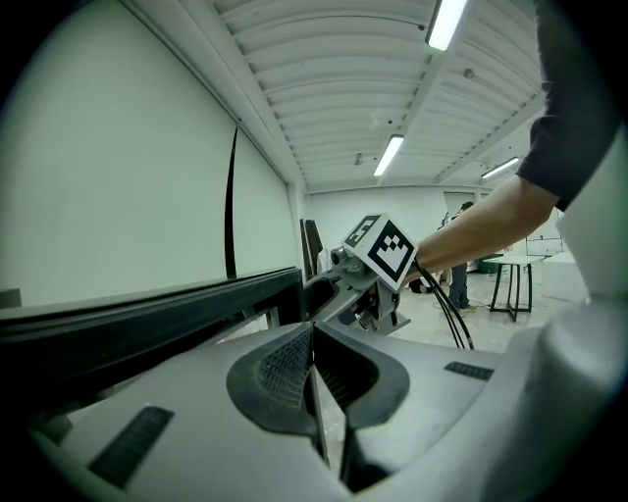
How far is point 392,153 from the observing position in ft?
6.38

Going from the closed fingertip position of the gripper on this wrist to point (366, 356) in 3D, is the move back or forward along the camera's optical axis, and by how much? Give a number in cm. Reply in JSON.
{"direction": "back", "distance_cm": 4.4}

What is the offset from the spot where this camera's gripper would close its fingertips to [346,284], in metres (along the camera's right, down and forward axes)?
(0.036, -0.009, 0.073)

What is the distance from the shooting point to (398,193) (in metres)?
3.54

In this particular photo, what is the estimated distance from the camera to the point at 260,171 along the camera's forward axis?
1.80m

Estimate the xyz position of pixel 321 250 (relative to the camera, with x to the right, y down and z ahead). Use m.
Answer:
(0.184, 0.005, 3.062)

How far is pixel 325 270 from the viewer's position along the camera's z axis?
2.67 m

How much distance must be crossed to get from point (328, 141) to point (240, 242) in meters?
2.16

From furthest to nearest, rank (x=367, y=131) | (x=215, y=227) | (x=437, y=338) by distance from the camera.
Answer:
(x=367, y=131) → (x=437, y=338) → (x=215, y=227)

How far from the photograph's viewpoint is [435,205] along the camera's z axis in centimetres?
339.5

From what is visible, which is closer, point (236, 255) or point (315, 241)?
point (236, 255)

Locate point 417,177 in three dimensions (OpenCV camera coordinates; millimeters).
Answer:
(2882, -1991, 3333)

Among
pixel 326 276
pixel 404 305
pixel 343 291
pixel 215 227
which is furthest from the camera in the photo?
pixel 404 305

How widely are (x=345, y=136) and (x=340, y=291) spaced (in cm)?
272.6

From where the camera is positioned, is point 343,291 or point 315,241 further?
point 315,241

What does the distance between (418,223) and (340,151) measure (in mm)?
2765

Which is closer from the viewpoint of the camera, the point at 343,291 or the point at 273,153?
the point at 343,291

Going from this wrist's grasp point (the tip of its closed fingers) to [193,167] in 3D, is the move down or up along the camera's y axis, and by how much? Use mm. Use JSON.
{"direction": "up", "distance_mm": 629}

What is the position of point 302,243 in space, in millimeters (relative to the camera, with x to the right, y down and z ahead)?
(-203, -138, 3067)

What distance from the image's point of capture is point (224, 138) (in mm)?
1059

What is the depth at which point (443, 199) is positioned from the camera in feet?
11.05

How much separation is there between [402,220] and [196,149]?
4.21 meters

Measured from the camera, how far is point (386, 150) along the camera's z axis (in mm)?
1896

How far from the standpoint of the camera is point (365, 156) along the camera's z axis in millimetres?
2597

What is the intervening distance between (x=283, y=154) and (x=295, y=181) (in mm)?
854

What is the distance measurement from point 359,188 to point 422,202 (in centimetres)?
182.5

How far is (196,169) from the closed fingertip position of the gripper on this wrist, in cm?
124.8
